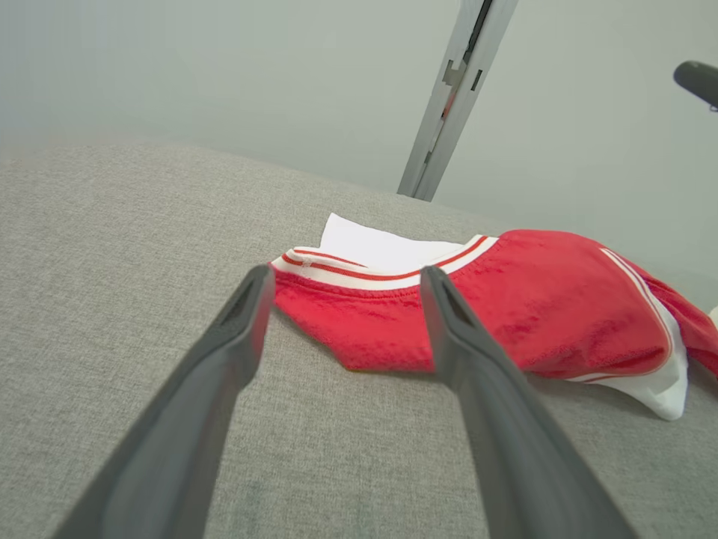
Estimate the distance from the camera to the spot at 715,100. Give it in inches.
6.2 inches
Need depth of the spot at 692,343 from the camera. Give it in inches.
10.7 inches
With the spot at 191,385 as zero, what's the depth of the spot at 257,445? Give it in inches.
4.1 inches
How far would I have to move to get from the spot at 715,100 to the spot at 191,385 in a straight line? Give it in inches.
9.0 inches
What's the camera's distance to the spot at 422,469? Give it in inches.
7.3 inches
